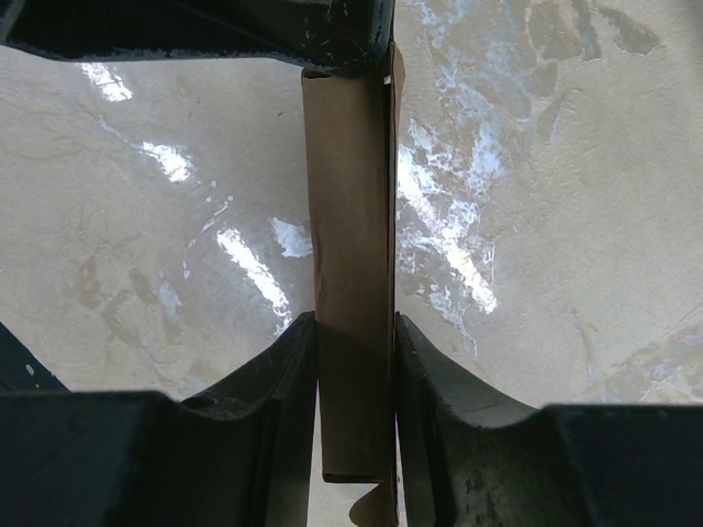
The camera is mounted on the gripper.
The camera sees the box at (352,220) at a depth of 12 cm.
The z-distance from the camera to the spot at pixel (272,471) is 6 cm.
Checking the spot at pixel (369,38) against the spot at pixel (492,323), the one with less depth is the spot at pixel (369,38).
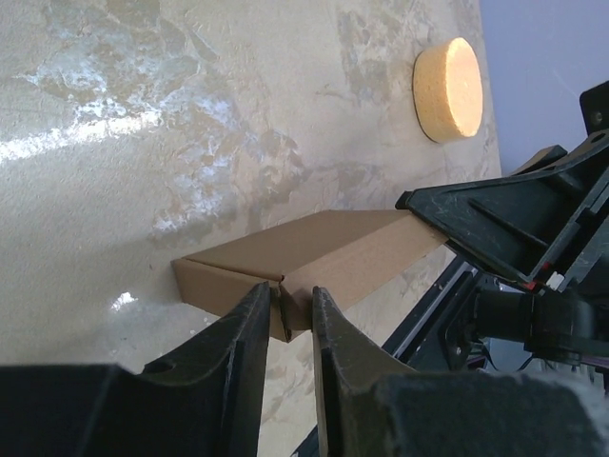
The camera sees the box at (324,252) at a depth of 17 cm.
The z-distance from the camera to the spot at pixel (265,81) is 25 cm.
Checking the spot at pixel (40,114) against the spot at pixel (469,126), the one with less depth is the spot at pixel (40,114).
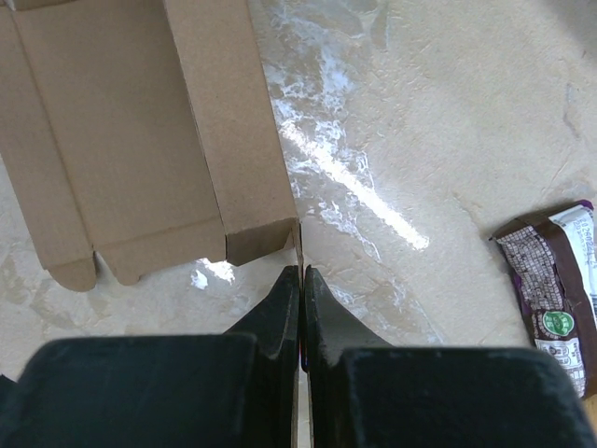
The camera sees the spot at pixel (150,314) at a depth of 20 cm.
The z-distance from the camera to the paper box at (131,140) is 19 cm.
